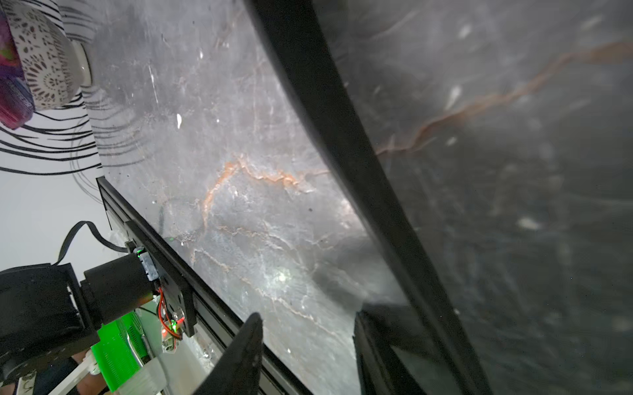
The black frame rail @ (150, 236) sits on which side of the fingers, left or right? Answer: I'm going with left.
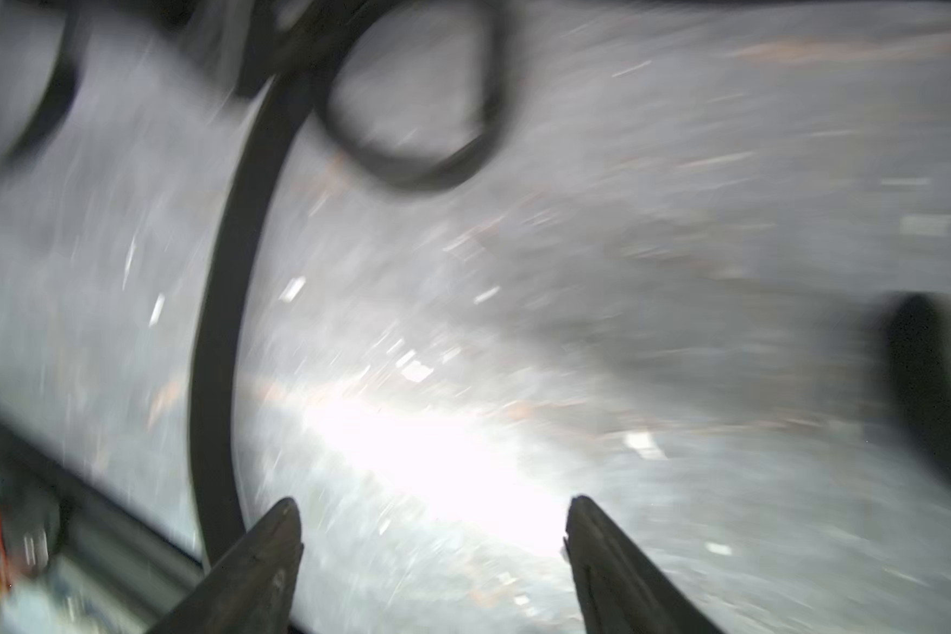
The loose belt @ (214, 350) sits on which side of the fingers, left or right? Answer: I'm going with left.
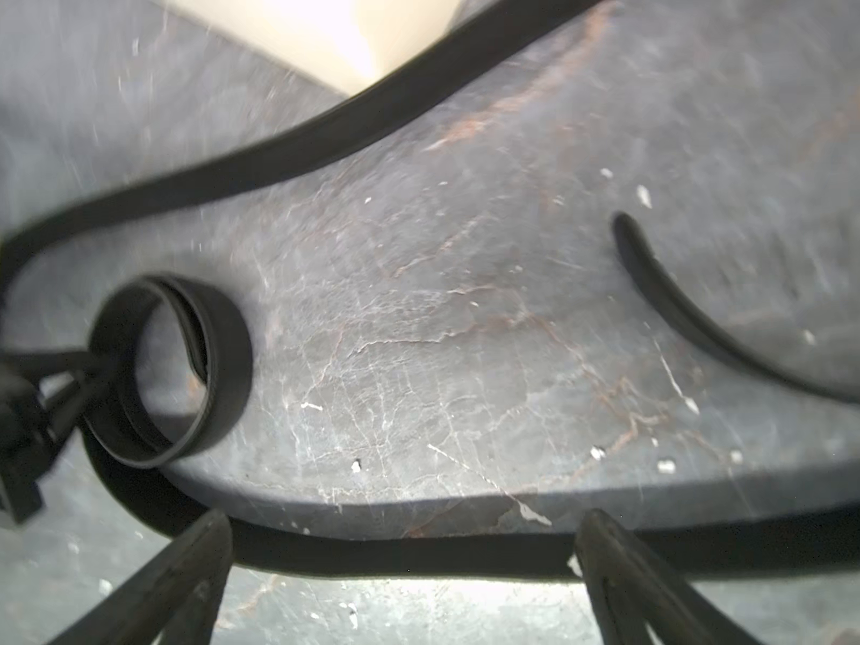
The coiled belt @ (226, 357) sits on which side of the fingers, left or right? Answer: I'm going with left.
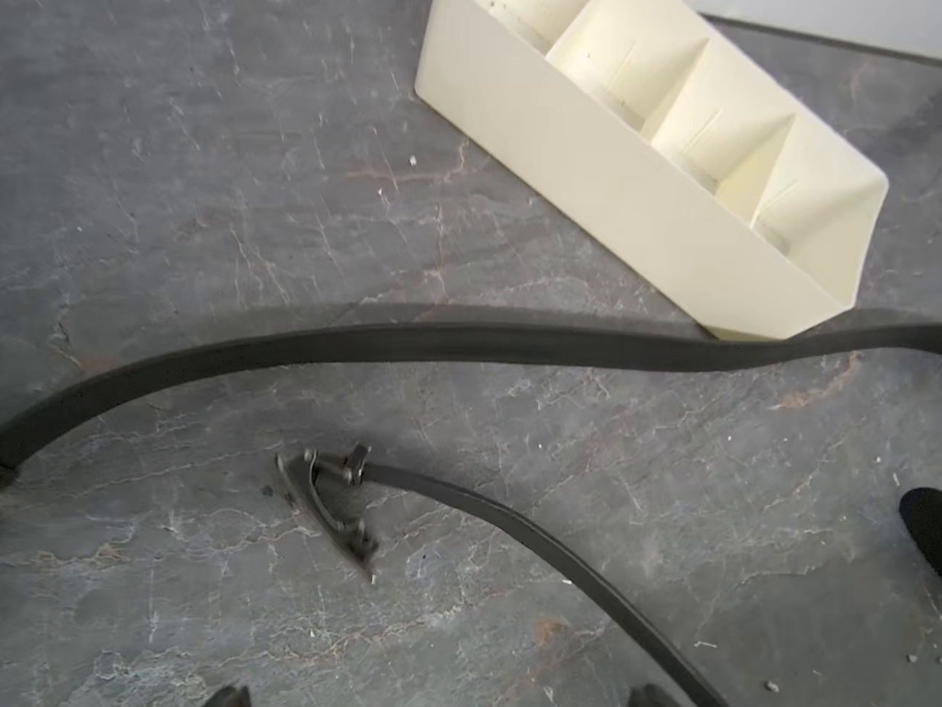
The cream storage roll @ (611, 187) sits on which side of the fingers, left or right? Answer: I'm going with right.
